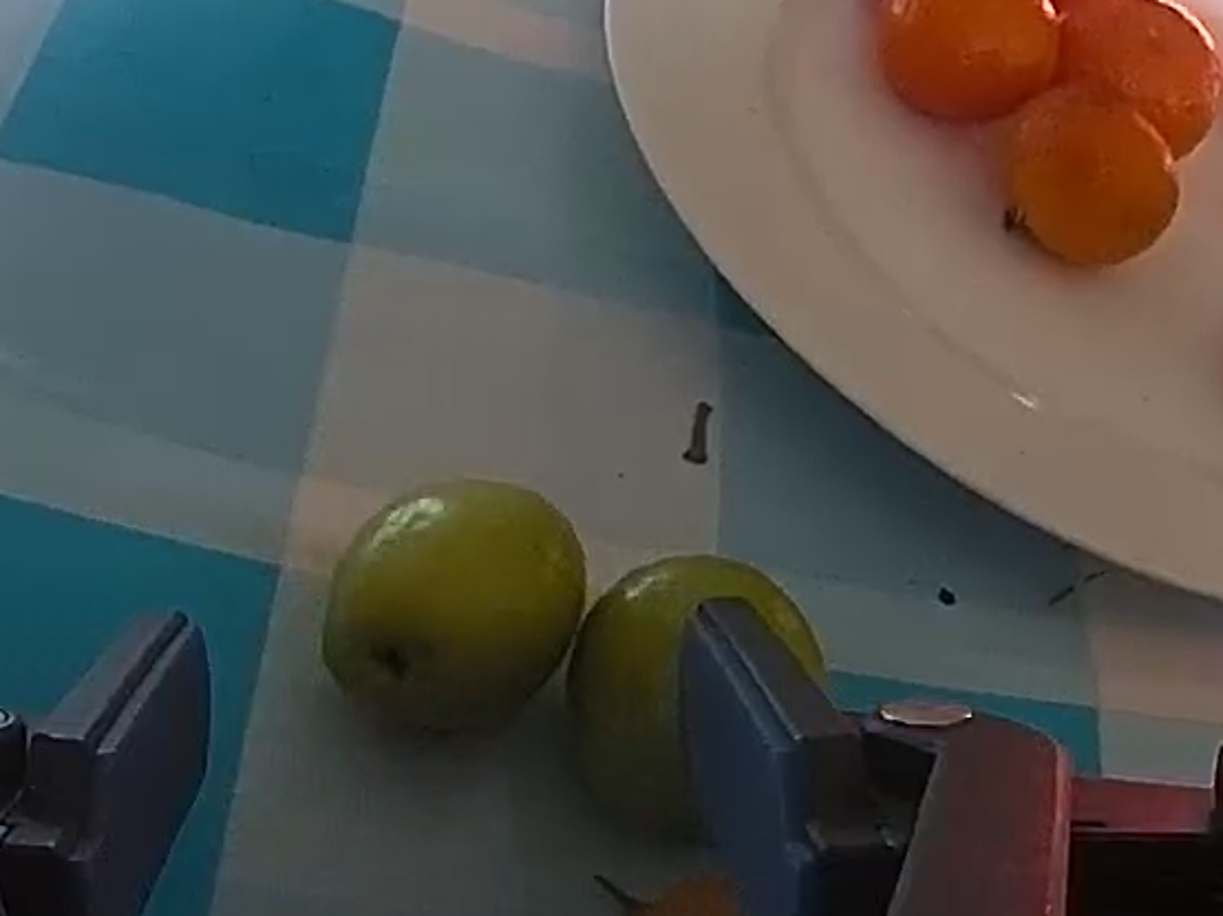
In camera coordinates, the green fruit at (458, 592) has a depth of eighteen centimetres.
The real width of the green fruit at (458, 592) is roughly three centimetres.
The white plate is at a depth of twenty-four centimetres.
